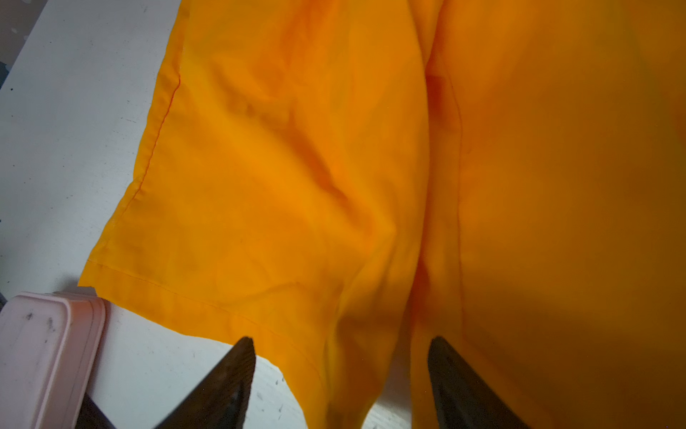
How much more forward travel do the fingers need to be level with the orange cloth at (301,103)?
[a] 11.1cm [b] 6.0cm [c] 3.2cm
[a]

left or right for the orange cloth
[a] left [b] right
[a]

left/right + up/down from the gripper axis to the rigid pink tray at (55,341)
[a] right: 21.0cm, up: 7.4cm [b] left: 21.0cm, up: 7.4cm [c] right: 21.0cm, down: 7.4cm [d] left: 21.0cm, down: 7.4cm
[d]

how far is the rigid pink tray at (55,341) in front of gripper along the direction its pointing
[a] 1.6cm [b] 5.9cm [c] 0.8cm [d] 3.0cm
[b]

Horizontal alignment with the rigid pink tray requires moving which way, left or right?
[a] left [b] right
[a]

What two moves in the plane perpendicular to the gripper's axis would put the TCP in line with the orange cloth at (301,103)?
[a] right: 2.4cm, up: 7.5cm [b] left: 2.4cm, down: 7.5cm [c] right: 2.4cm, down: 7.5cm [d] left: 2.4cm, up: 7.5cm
[d]

